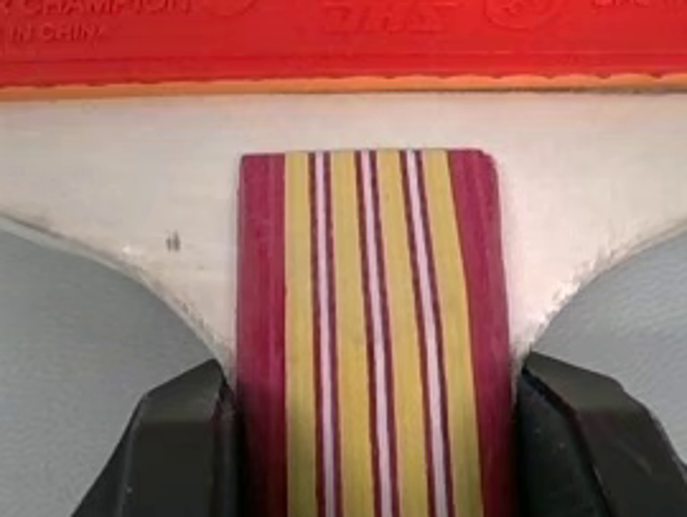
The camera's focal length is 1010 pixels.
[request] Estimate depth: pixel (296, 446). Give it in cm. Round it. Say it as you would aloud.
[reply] Eight centimetres.
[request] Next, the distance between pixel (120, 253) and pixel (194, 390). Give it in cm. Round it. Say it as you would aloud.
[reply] Two centimetres.
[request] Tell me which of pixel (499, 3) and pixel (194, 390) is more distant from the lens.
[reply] Pixel (499, 3).
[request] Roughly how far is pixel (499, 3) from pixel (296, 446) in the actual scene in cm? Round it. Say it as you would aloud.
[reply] Five centimetres.
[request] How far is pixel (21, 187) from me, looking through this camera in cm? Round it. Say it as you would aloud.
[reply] Nine centimetres.
